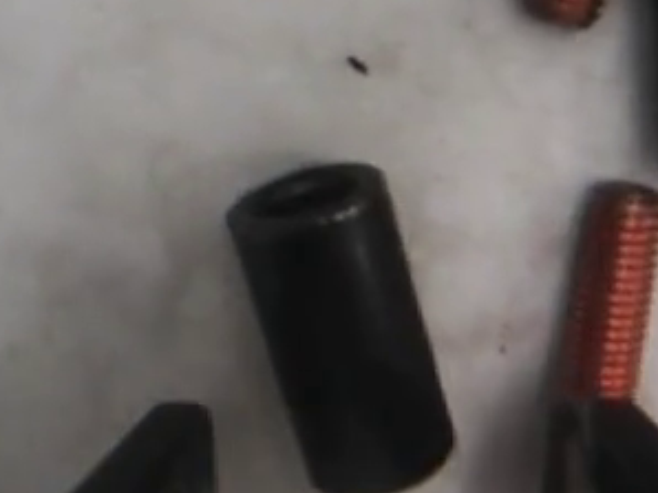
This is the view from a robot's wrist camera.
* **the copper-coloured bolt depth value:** 13.2 centimeters
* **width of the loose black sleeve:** 1.7 centimeters
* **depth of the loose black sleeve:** 11.8 centimeters
